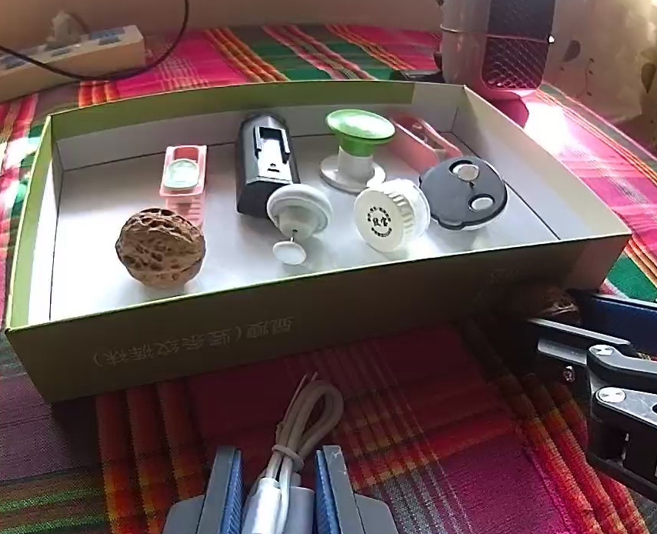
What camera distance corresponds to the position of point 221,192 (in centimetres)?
21.4

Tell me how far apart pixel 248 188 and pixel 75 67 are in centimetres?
25.9

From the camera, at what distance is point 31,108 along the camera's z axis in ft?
0.970

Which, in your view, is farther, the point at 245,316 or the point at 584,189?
the point at 584,189

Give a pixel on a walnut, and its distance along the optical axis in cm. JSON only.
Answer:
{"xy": [161, 247], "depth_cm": 14.8}

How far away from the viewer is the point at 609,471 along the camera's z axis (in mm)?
91

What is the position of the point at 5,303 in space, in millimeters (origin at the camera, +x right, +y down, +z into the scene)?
(-125, 10, 154)

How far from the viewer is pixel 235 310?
12.6 cm

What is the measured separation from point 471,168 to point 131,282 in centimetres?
15.4

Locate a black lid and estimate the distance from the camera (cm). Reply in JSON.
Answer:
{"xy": [465, 193], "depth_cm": 21.3}

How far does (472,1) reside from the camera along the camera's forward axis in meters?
0.308

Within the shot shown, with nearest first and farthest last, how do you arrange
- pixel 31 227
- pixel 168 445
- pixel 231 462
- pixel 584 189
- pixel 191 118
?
pixel 231 462 < pixel 168 445 < pixel 31 227 < pixel 584 189 < pixel 191 118

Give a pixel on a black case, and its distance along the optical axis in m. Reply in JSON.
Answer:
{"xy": [267, 165], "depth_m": 0.199}

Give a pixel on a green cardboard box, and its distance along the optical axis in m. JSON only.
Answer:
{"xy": [200, 334], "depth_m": 0.127}

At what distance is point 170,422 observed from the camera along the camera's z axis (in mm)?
129

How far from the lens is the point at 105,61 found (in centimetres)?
33.8

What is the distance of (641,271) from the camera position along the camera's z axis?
0.742ft

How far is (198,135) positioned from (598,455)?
225 millimetres

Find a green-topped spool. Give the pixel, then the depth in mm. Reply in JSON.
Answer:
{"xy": [358, 145], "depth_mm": 215}

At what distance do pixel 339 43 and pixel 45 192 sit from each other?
368 mm

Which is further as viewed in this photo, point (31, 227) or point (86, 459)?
point (31, 227)

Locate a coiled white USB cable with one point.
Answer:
[285,495]

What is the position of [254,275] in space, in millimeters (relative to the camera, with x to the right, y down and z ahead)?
(-28, 3, 176)
